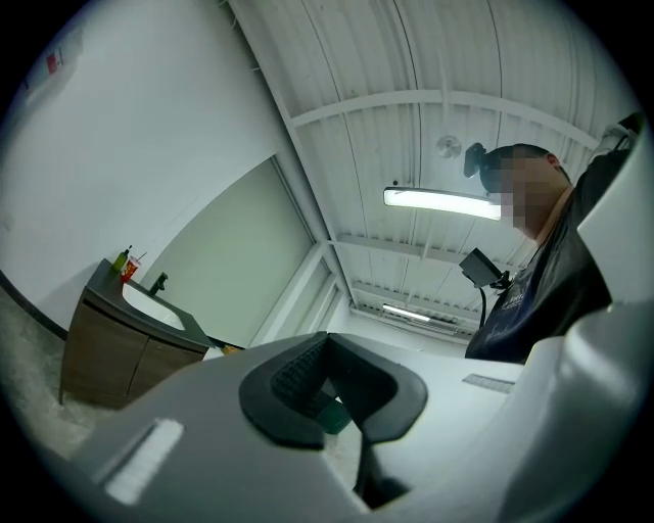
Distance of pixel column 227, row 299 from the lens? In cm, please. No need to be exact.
151 centimeters

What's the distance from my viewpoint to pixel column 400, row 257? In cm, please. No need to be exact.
262 centimeters

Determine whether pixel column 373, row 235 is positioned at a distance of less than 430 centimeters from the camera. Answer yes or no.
yes

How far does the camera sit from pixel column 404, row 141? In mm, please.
1222 millimeters

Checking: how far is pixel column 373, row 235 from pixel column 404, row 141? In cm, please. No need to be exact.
150 centimeters

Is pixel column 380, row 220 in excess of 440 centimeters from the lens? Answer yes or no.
no

